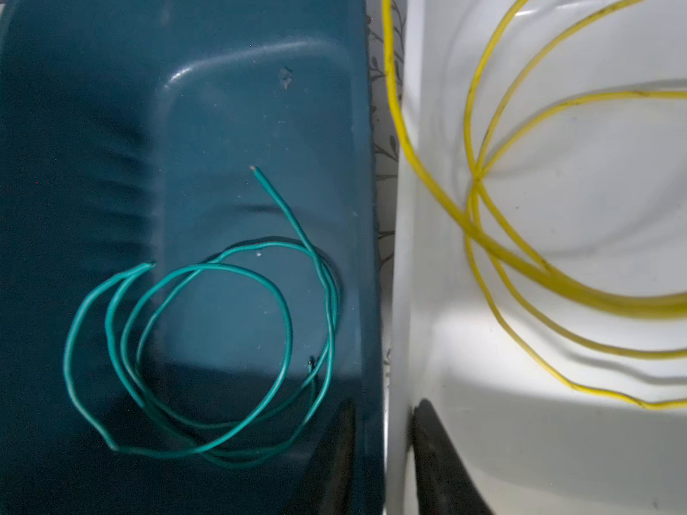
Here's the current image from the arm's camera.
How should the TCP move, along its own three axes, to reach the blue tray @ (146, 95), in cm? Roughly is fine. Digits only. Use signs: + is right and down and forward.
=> (-13, -9, 13)
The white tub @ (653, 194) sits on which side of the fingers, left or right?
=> right
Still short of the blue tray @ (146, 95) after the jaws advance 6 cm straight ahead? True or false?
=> True.
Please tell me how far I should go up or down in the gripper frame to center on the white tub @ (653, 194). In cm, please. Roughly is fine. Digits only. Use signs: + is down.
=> -5
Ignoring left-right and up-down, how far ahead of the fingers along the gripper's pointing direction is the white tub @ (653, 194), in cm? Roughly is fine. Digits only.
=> 6
